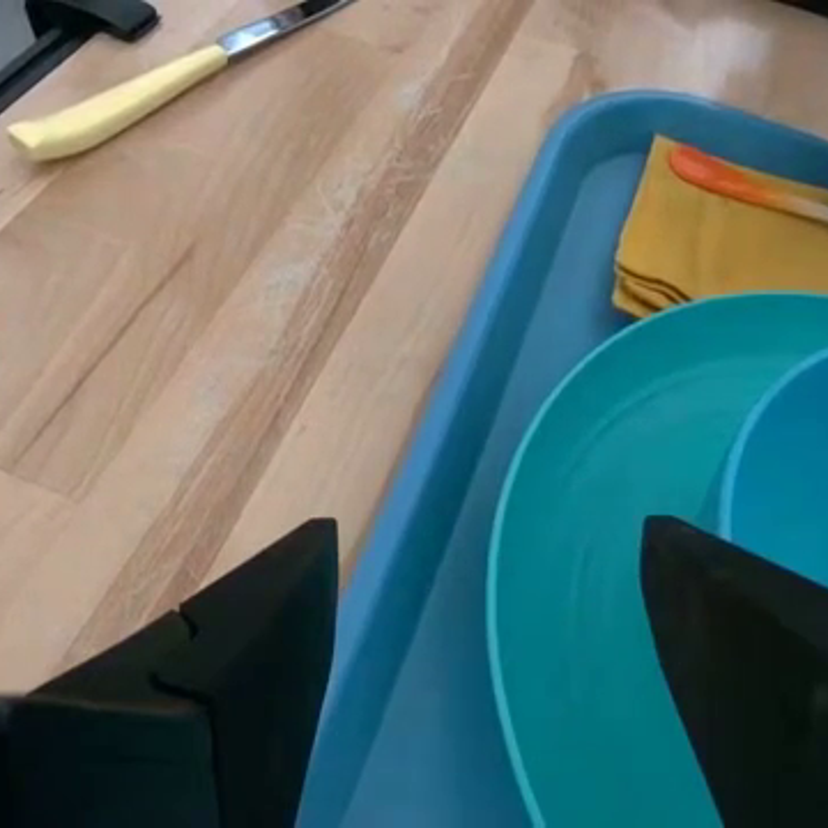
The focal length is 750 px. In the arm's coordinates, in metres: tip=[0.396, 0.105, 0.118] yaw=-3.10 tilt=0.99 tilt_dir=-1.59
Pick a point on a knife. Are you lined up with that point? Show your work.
Knife: pixel (72, 129)
Where the gripper would land, going straight down: (406, 738)
Gap right in the picture: about -0.144 m
Gap up in the picture: about 0.225 m
Picture right, in the arm's axes = (cos(yaw), sin(yaw)) = (cos(-3.10), sin(-3.10)) = (-0.999, -0.042)
Picture up, in the arm's axes = (-sin(yaw), cos(yaw)) = (0.042, -0.999)
Move = gap right * picture right + gap up * picture up = -0.144 * (-0.999, -0.042) + 0.225 * (0.042, -0.999) = (0.153, -0.219) m
Target = tip + move = (0.396, 0.105) + (0.153, -0.219) = (0.549, -0.114) m
Distance to move = sqrt(0.153^2 + (-0.219)^2) = 0.267 m
Lined up (within 0.02 m)? 0.267 >= 0.02, so no
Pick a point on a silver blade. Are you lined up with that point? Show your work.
Silver blade: pixel (251, 33)
Where the gripper would land, going straight down: (406, 738)
Gap right in the picture: about -0.083 m
Gap up in the picture: about 0.318 m
Picture right, in the arm's axes = (cos(yaw), sin(yaw)) = (cos(-3.10), sin(-3.10)) = (-0.999, -0.042)
Picture up, in the arm's axes = (-sin(yaw), cos(yaw)) = (0.042, -0.999)
Move = gap right * picture right + gap up * picture up = -0.083 * (-0.999, -0.042) + 0.318 * (0.042, -0.999) = (0.096, -0.314) m
Target = tip + move = (0.396, 0.105) + (0.096, -0.314) = (0.492, -0.209) m
Distance to move = sqrt(0.096^2 + (-0.314)^2) = 0.328 m
Lined up (within 0.02 m)? 0.328 >= 0.02, so no
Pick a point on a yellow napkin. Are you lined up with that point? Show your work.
Yellow napkin: pixel (711, 244)
Where the gripper would land, going straight down: (406, 738)
Gap right in the picture: about 0.125 m
Gap up in the picture: about 0.196 m
Picture right, in the arm's axes = (cos(yaw), sin(yaw)) = (cos(-3.10), sin(-3.10)) = (-0.999, -0.042)
Picture up, in the arm's axes = (-sin(yaw), cos(yaw)) = (0.042, -0.999)
Move = gap right * picture right + gap up * picture up = 0.125 * (-0.999, -0.042) + 0.196 * (0.042, -0.999) = (-0.117, -0.201) m
Target = tip + move = (0.396, 0.105) + (-0.117, -0.201) = (0.279, -0.096) m
Distance to move = sqrt((-0.117)^2 + (-0.201)^2) = 0.233 m
Lined up (within 0.02 m)? 0.233 >= 0.02, so no
